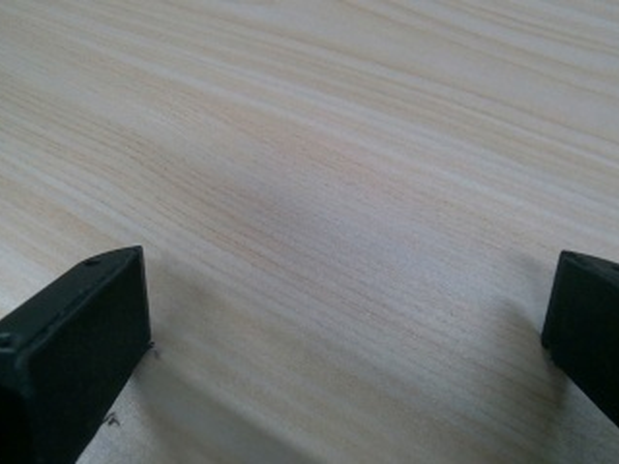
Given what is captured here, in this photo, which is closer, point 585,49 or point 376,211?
point 376,211

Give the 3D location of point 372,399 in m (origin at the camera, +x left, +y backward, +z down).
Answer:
(-0.014, -0.094, 0.038)

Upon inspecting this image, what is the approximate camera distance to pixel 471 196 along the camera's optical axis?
0.119 metres

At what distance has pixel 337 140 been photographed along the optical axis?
5.01 inches

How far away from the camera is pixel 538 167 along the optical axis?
0.123 metres

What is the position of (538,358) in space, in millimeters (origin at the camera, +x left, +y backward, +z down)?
(-54, -99, 30)

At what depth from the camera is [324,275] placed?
0.108 meters

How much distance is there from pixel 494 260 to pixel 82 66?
0.143 metres

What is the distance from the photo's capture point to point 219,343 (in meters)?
0.100

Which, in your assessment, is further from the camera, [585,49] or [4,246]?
[585,49]

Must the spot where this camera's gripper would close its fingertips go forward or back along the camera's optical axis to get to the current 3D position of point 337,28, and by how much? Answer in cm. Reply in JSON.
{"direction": "forward", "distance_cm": 3.7}

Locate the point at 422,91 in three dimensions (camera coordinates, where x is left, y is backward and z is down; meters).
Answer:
(-0.037, -0.136, -0.045)

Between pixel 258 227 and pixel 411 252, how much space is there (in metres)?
0.041

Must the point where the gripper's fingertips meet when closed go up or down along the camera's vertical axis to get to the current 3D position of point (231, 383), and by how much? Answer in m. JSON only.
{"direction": "down", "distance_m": 0.028}

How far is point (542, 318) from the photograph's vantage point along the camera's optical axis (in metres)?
0.103

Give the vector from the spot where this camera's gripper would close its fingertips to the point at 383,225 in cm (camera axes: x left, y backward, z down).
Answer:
(-1.3, -0.2, -0.8)

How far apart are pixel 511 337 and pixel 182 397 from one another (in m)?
0.078

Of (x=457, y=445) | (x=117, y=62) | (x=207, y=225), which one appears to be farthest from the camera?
(x=117, y=62)

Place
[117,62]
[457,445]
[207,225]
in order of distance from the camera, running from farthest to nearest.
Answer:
[117,62]
[207,225]
[457,445]

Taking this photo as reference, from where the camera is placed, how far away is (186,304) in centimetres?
10.4

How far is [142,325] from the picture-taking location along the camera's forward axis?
0.083 meters

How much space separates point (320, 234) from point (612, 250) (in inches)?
3.05

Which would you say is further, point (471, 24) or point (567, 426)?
point (471, 24)

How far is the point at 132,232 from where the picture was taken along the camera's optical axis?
0.112m

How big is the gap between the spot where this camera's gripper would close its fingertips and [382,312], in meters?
0.019

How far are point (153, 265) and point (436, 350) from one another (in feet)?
0.240
